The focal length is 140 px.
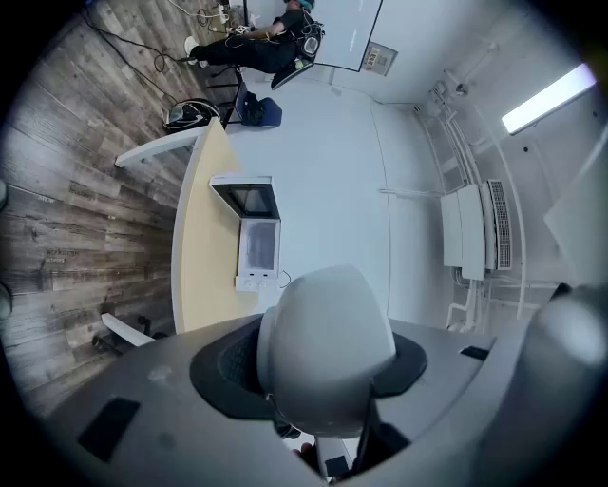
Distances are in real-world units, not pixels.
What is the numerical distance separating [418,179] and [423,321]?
5.985 ft

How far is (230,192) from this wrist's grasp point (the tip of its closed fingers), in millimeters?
542

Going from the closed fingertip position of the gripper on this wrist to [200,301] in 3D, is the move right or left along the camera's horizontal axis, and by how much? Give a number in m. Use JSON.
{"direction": "left", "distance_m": 0.378}

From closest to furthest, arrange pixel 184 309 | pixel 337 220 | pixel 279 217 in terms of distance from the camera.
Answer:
pixel 184 309 → pixel 279 217 → pixel 337 220

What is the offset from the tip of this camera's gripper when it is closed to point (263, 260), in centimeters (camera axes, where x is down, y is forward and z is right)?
(4.1, 64.8, -23.7)

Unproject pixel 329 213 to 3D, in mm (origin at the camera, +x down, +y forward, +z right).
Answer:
(-283, 1360, 226)

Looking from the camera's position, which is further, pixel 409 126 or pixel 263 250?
pixel 409 126

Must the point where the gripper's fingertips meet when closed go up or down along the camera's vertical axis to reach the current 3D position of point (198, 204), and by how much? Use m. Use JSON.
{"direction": "up", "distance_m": 0.177}

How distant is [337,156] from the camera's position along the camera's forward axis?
1.412 metres

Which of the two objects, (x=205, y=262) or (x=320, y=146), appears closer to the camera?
(x=205, y=262)

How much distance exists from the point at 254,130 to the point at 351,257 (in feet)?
5.831

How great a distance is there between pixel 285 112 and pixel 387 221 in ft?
5.826

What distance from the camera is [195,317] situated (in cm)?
37.9

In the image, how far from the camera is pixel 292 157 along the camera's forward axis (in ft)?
4.495

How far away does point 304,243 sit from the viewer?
132.3cm

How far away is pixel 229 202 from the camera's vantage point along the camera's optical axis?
0.573 meters

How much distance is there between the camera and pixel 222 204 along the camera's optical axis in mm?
560

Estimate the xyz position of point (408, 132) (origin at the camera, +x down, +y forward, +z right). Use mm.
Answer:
(-1637, 1545, 1518)

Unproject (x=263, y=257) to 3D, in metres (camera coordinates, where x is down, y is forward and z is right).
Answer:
(0.079, 0.760, -0.229)

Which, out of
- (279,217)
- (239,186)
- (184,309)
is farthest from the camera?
(279,217)

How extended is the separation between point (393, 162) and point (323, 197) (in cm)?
107.1

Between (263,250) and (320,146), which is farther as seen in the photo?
(320,146)

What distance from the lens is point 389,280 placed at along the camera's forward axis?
4.514 ft

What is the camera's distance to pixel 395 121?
5.066 feet

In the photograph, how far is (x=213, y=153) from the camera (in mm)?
429

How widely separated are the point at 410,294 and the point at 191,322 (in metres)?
1.922

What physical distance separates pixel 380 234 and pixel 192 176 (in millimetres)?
1542
